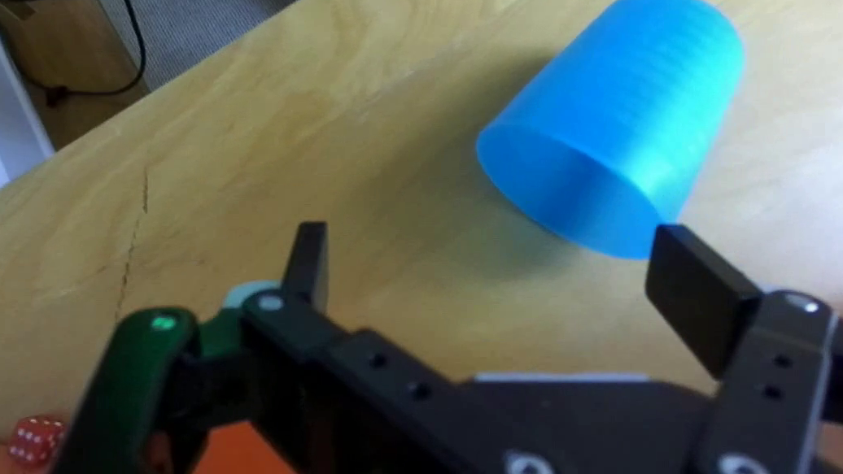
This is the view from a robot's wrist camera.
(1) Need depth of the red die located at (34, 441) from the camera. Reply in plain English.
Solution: 0.244 m from the camera.
